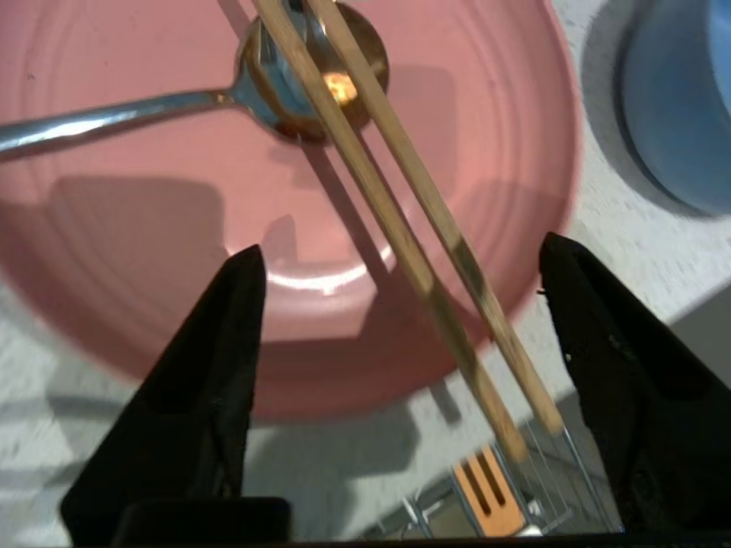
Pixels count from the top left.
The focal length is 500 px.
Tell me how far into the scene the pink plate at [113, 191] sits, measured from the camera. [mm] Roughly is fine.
168mm.
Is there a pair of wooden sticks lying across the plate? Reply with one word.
Yes
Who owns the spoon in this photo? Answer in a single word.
Unknown
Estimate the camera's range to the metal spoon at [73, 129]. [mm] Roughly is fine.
164mm.
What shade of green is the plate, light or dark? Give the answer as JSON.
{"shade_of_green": null, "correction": "The plate is pink, not green."}
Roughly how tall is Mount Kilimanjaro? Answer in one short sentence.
Mount Kilimanjaro rises about 5,895 metres above sea level.
